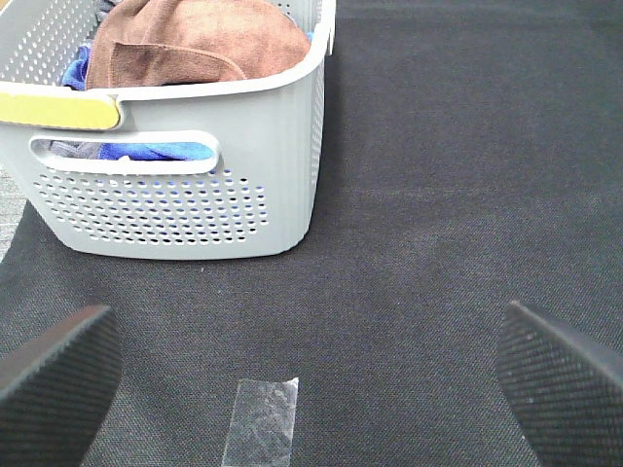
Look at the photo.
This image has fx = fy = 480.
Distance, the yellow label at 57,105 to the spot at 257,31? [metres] The distance is about 0.241 m.
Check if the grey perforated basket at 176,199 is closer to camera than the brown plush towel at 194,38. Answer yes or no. yes
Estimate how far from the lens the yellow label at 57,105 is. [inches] About 10.4 in.
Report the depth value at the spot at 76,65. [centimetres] Its depth is about 47.9 cm.
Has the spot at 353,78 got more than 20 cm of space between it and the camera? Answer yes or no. yes
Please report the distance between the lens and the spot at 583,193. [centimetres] Its depth is about 46.3 cm.
